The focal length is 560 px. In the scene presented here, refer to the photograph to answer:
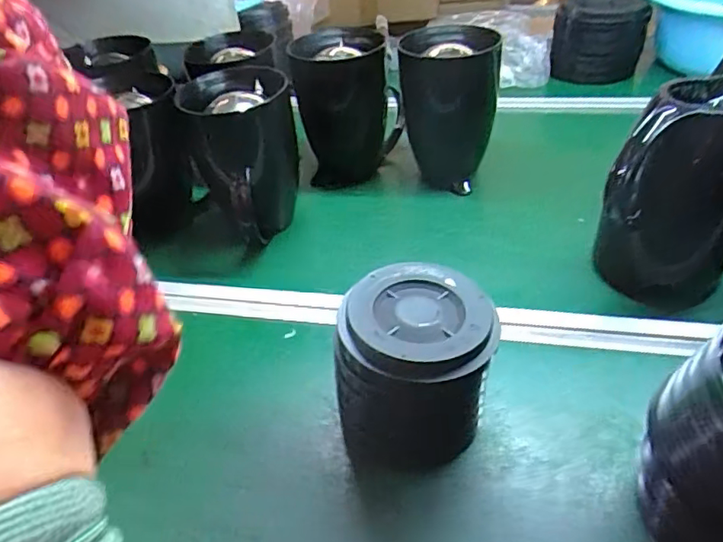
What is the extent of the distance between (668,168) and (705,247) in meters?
0.096

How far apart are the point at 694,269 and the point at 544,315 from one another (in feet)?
0.554

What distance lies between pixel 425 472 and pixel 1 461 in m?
0.390

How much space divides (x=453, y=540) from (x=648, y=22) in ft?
3.171

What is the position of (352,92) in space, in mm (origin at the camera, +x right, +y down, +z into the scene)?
(-13, -261, 824)

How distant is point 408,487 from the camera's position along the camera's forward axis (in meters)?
0.452

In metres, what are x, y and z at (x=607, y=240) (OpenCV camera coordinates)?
(0.287, -0.035, 0.659)

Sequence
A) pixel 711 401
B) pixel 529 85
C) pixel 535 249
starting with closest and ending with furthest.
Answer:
pixel 711 401
pixel 535 249
pixel 529 85

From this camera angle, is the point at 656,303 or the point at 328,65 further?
the point at 328,65

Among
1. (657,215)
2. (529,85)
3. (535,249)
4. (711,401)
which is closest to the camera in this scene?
(711,401)

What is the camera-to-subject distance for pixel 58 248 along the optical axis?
0.136 meters

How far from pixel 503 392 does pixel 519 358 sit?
0.046 metres

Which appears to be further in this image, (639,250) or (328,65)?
(328,65)

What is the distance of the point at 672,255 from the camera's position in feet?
1.956

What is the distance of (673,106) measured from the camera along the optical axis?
493 mm

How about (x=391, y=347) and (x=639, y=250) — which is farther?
(x=639, y=250)

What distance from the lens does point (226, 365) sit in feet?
1.825

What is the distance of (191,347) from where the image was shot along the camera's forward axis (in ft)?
1.889

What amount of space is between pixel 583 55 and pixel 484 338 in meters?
0.825

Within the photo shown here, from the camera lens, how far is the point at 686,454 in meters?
0.368

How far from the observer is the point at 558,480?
44.5 centimetres

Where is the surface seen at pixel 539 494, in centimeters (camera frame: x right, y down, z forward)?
(13.8, 17.4, 43.8)

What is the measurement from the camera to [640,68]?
3.431 feet
